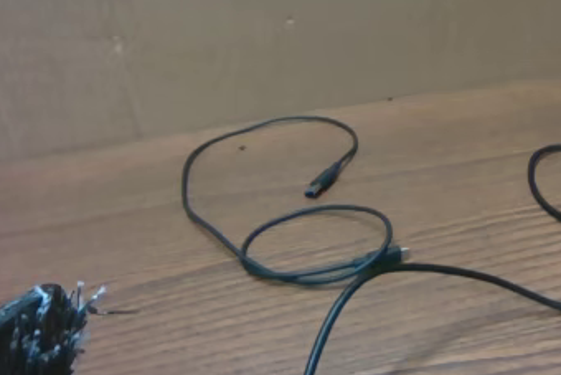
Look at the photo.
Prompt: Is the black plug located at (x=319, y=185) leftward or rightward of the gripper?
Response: Left.

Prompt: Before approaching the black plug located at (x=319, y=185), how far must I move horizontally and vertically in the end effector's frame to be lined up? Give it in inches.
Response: Left 1.2 inches, down 7.1 inches.

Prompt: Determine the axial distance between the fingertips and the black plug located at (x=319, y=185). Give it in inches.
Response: Around 13.3 inches.

